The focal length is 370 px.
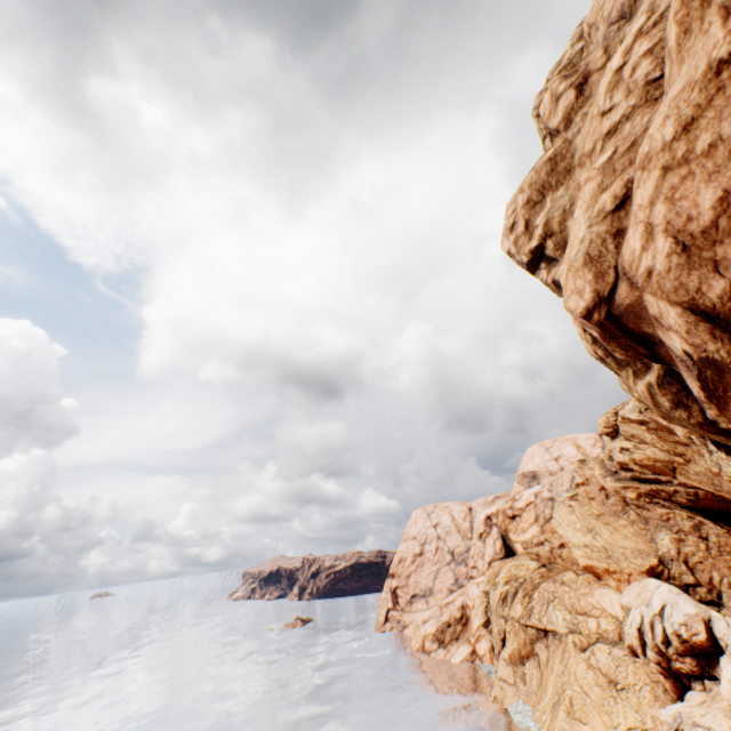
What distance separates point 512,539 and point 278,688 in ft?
163

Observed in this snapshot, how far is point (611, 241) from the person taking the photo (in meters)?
5.71

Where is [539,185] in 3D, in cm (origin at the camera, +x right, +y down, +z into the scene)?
(429, -443, 901)

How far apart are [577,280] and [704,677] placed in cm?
4896

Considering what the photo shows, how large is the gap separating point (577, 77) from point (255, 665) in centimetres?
9795

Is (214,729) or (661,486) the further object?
(214,729)

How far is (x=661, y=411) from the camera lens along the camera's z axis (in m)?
9.34

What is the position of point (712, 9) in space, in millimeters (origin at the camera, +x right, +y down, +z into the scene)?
(3809, -3909, 4016)

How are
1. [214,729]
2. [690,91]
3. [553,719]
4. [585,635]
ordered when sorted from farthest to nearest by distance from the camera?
[214,729] > [585,635] > [553,719] > [690,91]

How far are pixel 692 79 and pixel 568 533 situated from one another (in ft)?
207

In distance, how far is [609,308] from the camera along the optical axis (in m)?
5.59

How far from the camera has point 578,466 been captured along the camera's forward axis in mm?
52125

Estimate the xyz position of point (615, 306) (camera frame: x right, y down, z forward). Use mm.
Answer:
(3729, -879, 5461)

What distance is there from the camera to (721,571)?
35469 mm

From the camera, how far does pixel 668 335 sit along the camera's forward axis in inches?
194

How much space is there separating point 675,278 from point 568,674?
55.6 m

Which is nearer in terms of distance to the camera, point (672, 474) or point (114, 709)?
point (672, 474)

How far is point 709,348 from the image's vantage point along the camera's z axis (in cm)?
437

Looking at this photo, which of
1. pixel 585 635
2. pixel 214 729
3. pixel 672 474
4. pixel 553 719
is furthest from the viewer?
pixel 214 729

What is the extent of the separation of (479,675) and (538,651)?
46.3 feet

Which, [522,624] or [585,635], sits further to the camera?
[522,624]

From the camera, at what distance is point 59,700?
221 ft

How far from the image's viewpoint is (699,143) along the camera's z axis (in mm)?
4141
